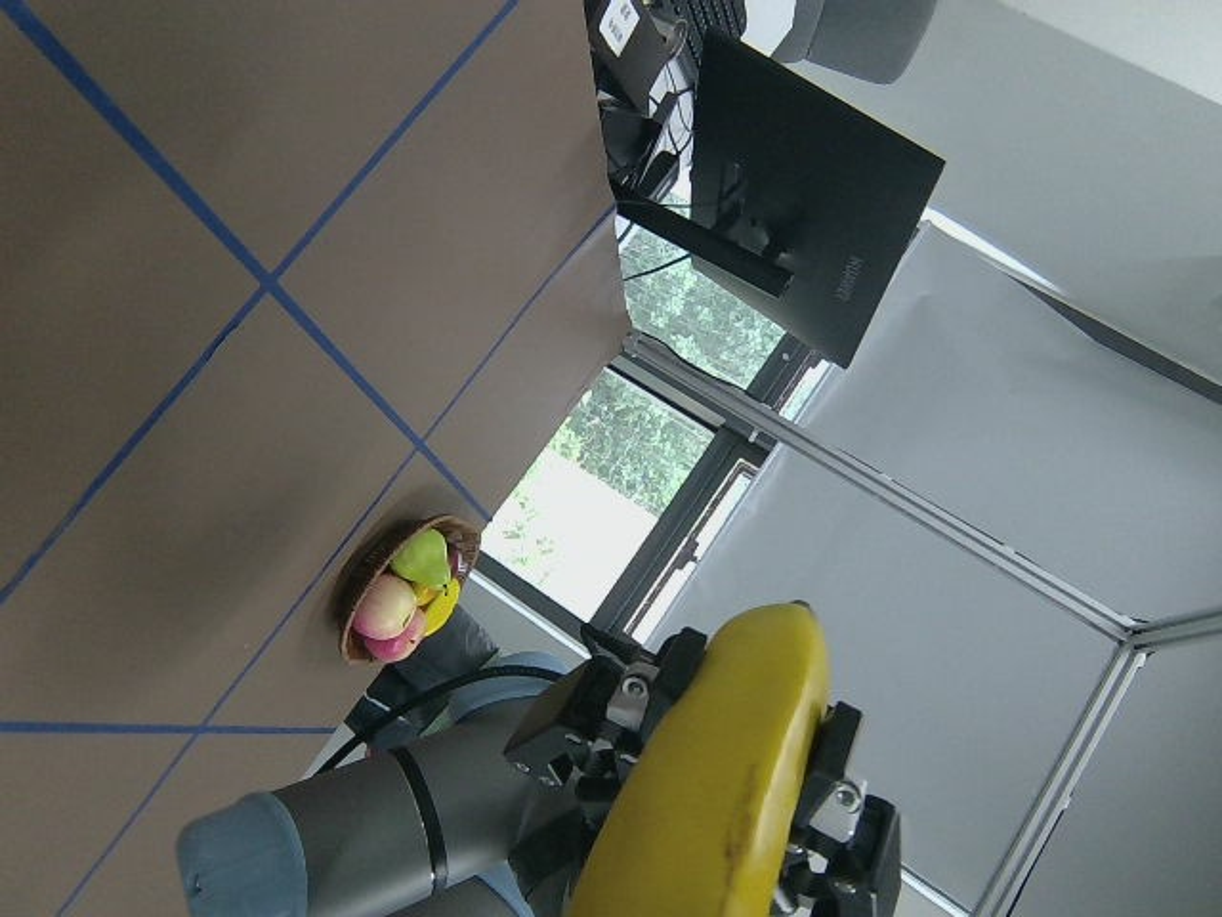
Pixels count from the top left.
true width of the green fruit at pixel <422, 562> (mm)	72
